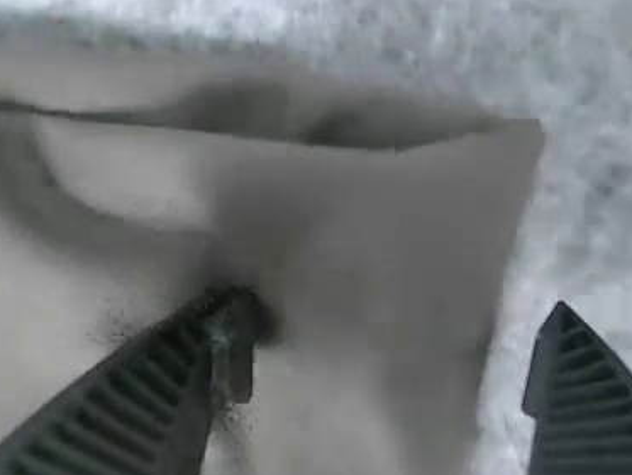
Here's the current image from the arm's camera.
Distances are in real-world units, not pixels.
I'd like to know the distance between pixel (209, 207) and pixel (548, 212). approx 0.055 metres
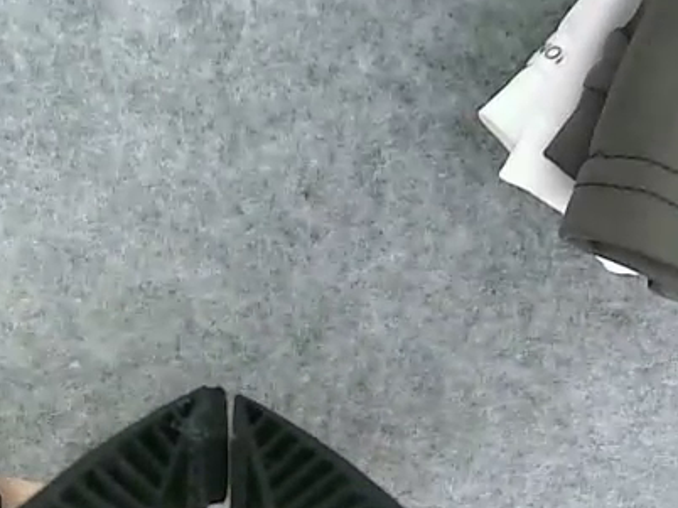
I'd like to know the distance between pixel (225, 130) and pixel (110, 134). approx 0.031 metres
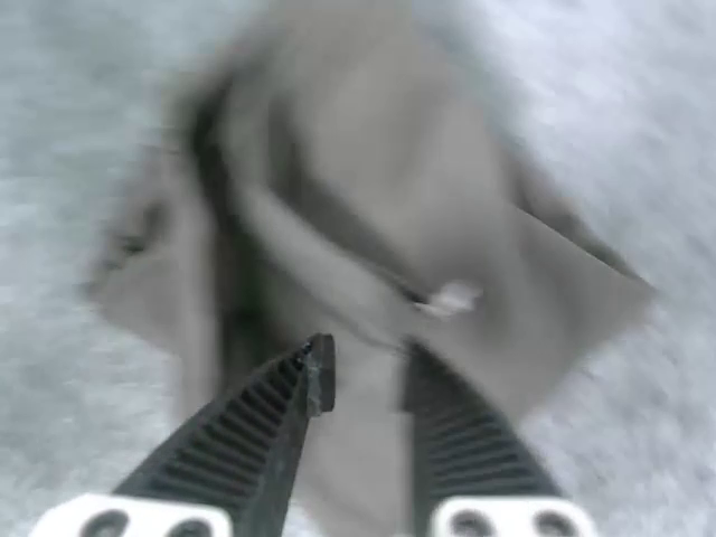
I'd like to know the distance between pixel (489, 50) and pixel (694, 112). approx 0.076 metres
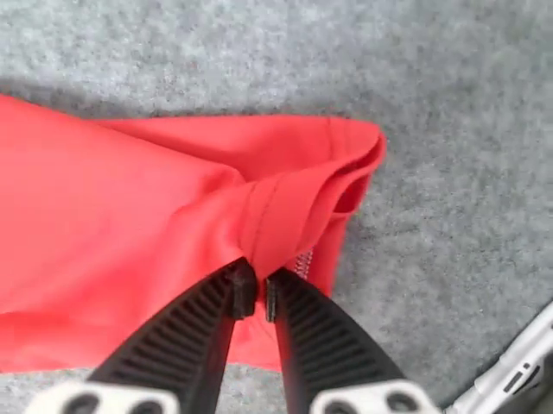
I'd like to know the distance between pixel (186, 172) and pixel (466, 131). approx 0.110 metres
